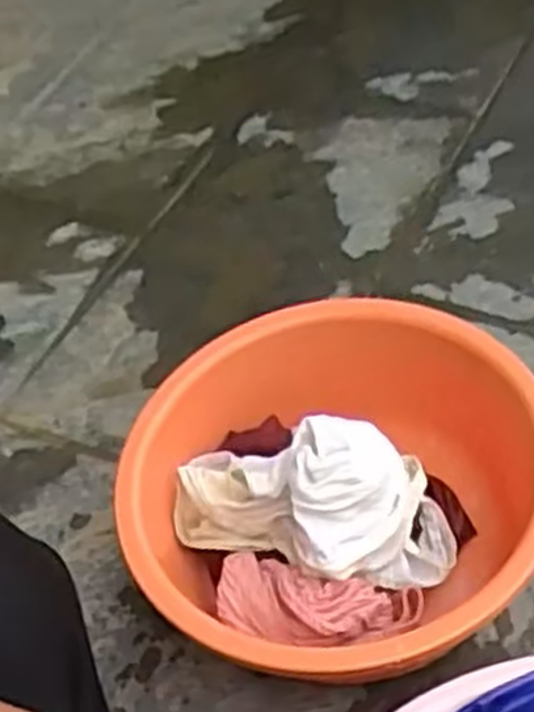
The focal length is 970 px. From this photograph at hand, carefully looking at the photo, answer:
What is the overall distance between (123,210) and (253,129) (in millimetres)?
201

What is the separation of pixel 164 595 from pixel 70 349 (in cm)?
49.3

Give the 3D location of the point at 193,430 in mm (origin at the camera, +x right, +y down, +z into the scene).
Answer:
(-62, 67, 855)

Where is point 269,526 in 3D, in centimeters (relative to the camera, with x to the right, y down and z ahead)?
(0.3, 14.3, 80.4)

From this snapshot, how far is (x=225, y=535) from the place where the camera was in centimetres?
81.7

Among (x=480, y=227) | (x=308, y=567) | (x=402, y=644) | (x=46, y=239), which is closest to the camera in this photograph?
(x=402, y=644)

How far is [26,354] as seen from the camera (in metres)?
1.135

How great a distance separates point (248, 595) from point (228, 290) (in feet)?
1.557

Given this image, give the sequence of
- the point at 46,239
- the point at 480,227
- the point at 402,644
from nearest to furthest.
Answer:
the point at 402,644 < the point at 480,227 < the point at 46,239

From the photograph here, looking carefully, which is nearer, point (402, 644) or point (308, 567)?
point (402, 644)

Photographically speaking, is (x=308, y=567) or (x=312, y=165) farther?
(x=312, y=165)

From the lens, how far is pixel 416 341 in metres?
0.841

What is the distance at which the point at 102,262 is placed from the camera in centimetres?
121.8

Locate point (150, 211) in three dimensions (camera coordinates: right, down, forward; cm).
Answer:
(-14.6, -18.1, 132.4)

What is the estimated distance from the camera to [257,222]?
47.56 inches

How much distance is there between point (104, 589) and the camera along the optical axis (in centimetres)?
89.0

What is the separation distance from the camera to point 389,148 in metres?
1.261

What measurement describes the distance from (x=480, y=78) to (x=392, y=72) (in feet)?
0.393

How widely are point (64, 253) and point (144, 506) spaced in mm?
519

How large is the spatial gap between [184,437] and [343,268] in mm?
350

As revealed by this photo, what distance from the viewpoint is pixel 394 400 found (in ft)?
2.950

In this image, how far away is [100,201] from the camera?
4.434ft

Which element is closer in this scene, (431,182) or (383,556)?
(383,556)
